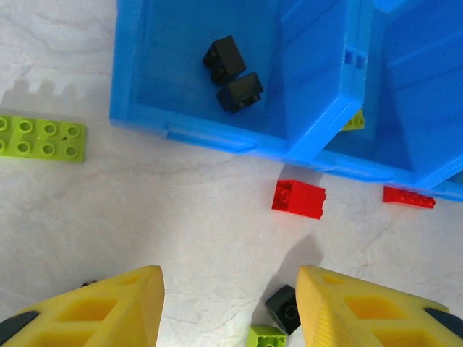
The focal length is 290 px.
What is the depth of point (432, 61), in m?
0.296
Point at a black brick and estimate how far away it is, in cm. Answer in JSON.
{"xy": [283, 307], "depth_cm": 26.8}
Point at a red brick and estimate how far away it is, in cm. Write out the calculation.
Pixel: (298, 199)
Edge pixels: (274, 192), (323, 203)
Size in the image = sqrt((323 - 274)^2 + (203 - 192)^2) = 50 px
Actual size ≈ 5.0 cm
Distance = focal length * actual size / size in the image = 290 * 5.0 / 50 = 29.0 cm
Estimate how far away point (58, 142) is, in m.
0.221
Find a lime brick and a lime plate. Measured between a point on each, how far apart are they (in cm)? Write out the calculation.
Lime brick: at (264, 336), depth ≈ 26.0 cm
Lime plate: at (43, 138), depth ≈ 21.7 cm
Offset across the image ≈ 25.0 cm
Depth offset = 26.0 - 21.7 = 4.3 cm
Total distance = sqrt(offset across the image^2 + depth offset^2) = sqrt(25.0^2 + 4.3^2) = 25.4 cm
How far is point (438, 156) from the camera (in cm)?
27.2
